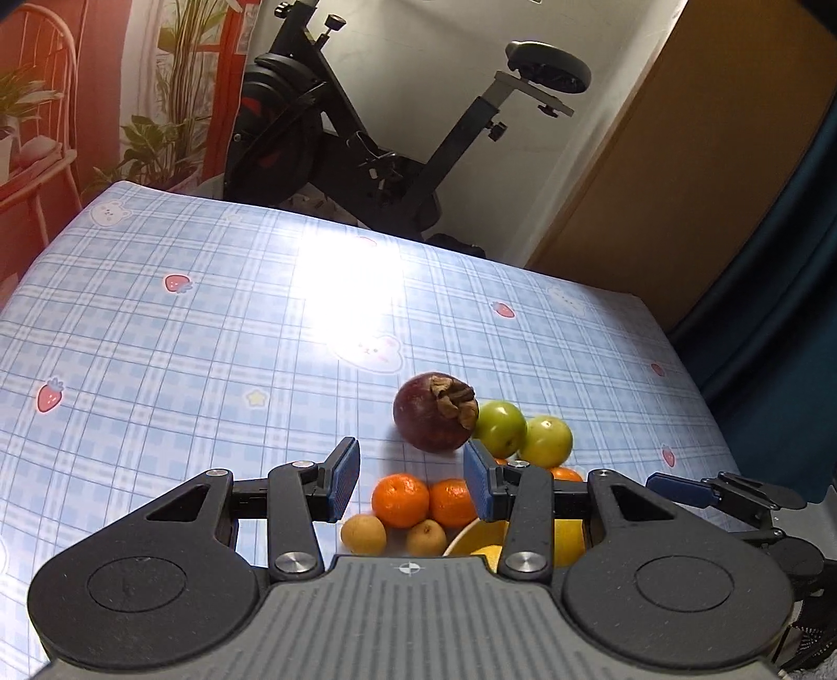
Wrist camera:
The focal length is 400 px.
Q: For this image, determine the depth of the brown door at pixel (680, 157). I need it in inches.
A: 18.4 in
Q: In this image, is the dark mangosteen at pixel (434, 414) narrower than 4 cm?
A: no
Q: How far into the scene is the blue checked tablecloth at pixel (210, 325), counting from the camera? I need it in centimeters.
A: 25.6 cm
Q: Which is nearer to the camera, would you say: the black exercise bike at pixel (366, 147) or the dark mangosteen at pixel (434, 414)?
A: the dark mangosteen
